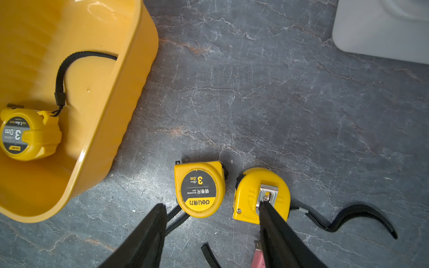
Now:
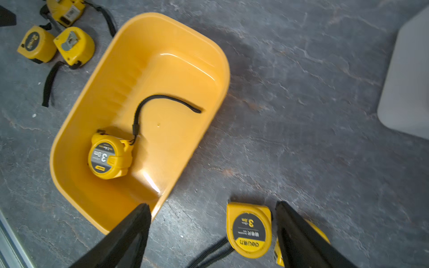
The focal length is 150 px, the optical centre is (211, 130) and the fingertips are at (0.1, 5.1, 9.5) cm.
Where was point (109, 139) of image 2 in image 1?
[21, 112]
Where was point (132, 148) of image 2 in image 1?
[57, 120]
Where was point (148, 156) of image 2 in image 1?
[81, 129]
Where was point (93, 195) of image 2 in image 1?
[15, 184]
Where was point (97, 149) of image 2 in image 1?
[8, 126]
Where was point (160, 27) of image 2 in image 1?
out of view
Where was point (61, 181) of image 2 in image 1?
out of view
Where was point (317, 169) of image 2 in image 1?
[272, 111]
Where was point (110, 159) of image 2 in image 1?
[25, 135]
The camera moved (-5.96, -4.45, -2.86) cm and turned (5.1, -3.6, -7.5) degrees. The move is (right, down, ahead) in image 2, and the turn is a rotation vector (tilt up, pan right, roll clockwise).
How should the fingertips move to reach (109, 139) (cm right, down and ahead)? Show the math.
Same point in image 1: (21, 112)
Lens distortion: small
Corrected for the turn = (21, 112) rotated by (-5.1, 3.6, 7.5) degrees = (49, 104)
Shift in x = 49 - 109 = -60 px
Pixels from centre = 49 - 211 = -162 px
Depth = (focal length * move right - pixels from centre * move ahead) / shift = (150 * (-5.96) - (-162) * (-2.86)) / (-60) = (-894 - 463.32) / (-60) = -1357.32 / (-60) = 22.6 cm
Right of the camera = (x - centre x) * depth / focal length = (109 - 211) * 22.6 / 150 = -15.4 cm
Down from the camera = (y - centre y) * depth / focal length = (139 - 130) * 22.6 / 150 = 1.4 cm
From the fingertips = (right, down, depth) - fingertips = (-15.4, 1.4, 22.6) - (0.1, 5.1, 9.5) = (-15.5, -3.7, 13.1) cm
Between the fingers? no
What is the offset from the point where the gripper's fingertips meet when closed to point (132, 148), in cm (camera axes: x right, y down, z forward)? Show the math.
Same point in image 1: (57, 120)
Lens distortion: small
Corrected for the turn = (57, 120) rotated by (-5.1, 3.6, 7.5) degrees = (78, 115)
Shift in x = 78 - 132 = -54 px
Pixels from centre = 78 - 211 = -133 px
Depth = (focal length * move right - pixels from centre * move ahead) / shift = (150 * (-5.96) - (-133) * (-2.86)) / (-54) = (-894 - 380.38) / (-54) = -1274.38 / (-54) = 23.6 cm
Right of the camera ≈ -12.4 cm
Down from the camera ≈ 2.6 cm
From the fingertips = (right, down, depth) - fingertips = (-12.4, 2.6, 23.6) - (0.1, 5.1, 9.5) = (-12.5, -2.5, 14.1) cm
Between the fingers? no
